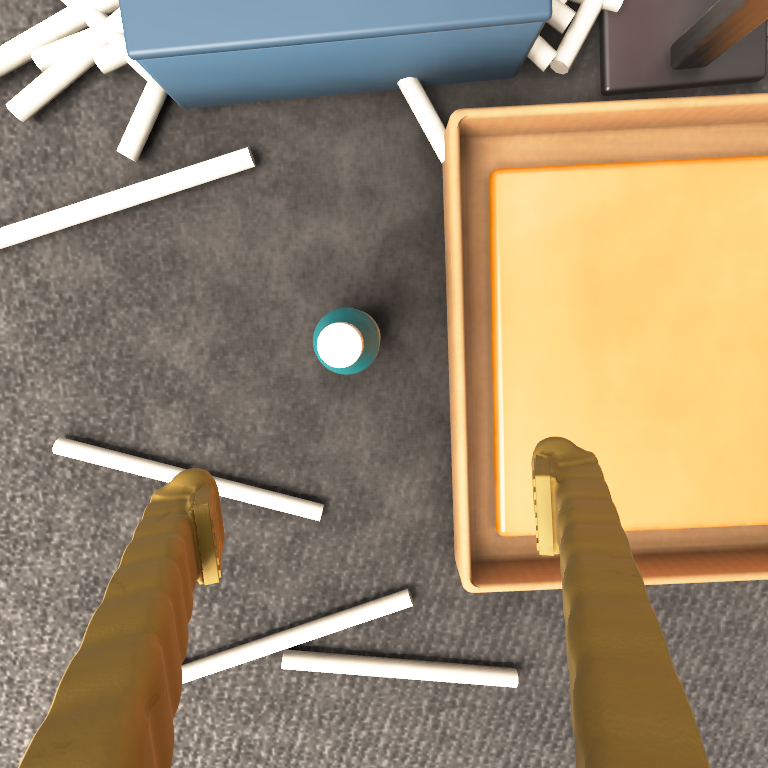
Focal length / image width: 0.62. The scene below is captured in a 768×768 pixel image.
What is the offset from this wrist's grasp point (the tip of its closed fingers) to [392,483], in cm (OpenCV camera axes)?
(1.1, 3.9, 21.8)

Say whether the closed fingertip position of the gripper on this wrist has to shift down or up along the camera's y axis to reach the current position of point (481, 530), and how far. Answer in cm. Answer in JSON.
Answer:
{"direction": "down", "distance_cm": 8.1}

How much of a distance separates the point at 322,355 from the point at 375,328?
0.06 m

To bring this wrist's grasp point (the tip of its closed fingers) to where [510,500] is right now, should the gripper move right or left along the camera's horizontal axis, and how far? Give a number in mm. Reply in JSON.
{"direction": "right", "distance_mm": 112}

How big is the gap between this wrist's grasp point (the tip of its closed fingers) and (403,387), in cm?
21.3

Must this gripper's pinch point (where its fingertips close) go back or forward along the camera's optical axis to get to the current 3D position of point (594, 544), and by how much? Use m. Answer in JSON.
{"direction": "back", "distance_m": 0.096}

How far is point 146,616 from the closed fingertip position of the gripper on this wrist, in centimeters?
12.3

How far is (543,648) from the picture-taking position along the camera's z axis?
1.533 ft

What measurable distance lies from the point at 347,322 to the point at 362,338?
19 mm

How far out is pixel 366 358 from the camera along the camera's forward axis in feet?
1.11

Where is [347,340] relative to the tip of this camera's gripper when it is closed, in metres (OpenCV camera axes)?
(-0.019, -0.078, 0.069)

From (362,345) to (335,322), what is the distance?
0.124ft

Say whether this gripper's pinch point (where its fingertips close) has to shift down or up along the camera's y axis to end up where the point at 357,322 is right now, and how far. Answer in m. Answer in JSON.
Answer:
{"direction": "up", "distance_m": 0.093}

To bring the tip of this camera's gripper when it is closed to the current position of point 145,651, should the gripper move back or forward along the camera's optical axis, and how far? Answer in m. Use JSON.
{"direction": "back", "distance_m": 0.124}

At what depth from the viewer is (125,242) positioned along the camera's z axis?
0.42m

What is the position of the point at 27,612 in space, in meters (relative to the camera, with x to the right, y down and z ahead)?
(-0.337, 0.216, 0.462)

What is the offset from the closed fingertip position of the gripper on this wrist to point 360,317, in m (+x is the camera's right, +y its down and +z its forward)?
(-0.013, -0.097, 0.110)

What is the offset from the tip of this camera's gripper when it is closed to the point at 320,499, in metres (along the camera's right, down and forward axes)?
(-0.055, 0.054, 0.220)

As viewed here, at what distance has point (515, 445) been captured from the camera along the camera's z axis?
0.41 m

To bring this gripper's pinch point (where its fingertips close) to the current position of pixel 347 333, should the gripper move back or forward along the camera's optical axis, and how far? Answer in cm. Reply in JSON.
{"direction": "forward", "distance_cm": 6.9}
